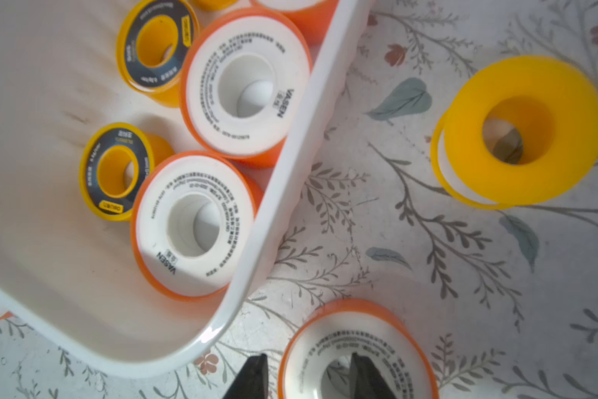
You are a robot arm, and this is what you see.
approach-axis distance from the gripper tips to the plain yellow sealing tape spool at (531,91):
5.7cm
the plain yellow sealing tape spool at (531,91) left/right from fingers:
Right: 9.2cm
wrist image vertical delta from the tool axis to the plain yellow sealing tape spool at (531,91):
Up: 8.6cm
